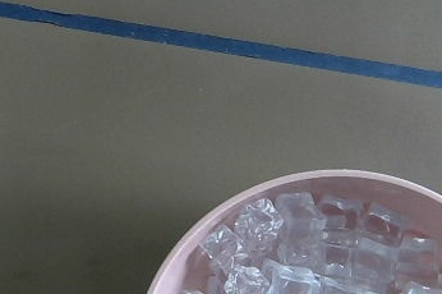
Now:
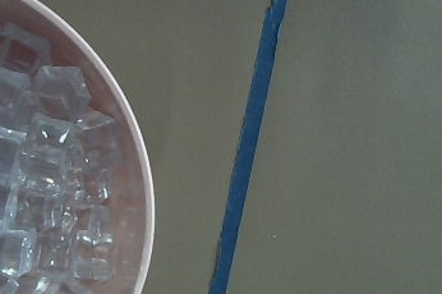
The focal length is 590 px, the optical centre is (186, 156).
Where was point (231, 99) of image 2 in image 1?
out of view
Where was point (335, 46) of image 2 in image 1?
out of view
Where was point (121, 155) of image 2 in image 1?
out of view
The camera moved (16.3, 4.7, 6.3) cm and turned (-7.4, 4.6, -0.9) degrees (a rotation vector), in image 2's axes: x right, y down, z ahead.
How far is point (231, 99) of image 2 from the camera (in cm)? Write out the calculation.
In image 1: out of view, so can't triangulate
Estimated depth ~ 33.0 cm
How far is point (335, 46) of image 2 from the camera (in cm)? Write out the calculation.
In image 1: out of view, so can't triangulate
Estimated depth ~ 32.6 cm
